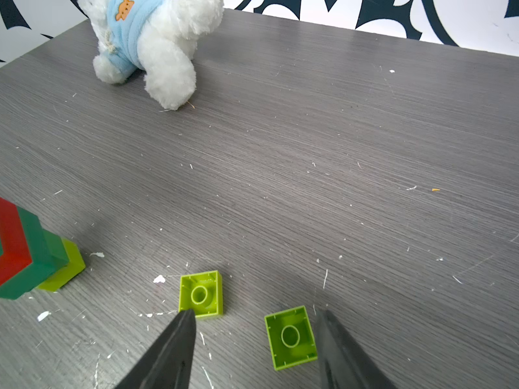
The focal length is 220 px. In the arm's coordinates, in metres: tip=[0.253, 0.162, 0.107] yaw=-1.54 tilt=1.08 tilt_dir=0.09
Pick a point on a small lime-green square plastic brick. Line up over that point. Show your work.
Small lime-green square plastic brick: at (288, 327)
Where the gripper would land: (271, 336)
Error right in the image ≈ 0.012 m
Error up in the image ≈ 0.006 m
Image right, in the arm's axes = (cos(yaw), sin(yaw)) = (cos(-1.54), sin(-1.54)) = (0.031, -1.000)
Image up, in the arm's axes = (-sin(yaw), cos(yaw)) = (1.000, 0.031)
Move = error right × image right + error up × image up = 0.012 × (0.031, -1.000) + 0.006 × (1.000, 0.031) = (0.006, -0.012) m
New position = tip + move = (0.253, 0.162) + (0.006, -0.012) = (0.259, 0.150) m
Length of the move = √(0.006² + (-0.012)²) = 0.013 m
Lined up to begin with (within 0.02 m)? 0.013 < 0.02, so yes
